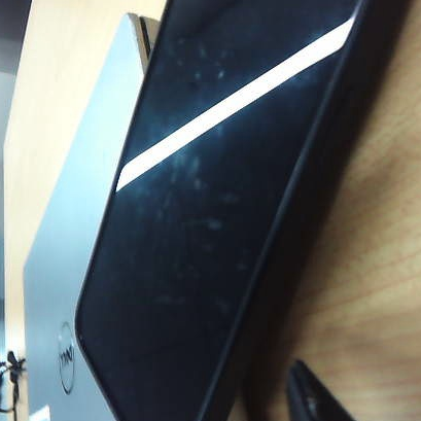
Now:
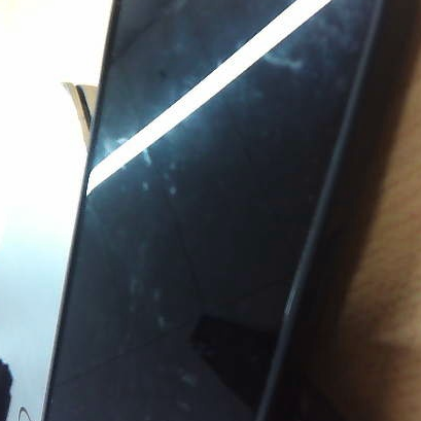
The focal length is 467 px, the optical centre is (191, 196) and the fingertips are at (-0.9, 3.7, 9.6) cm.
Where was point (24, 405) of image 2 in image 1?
[63, 318]
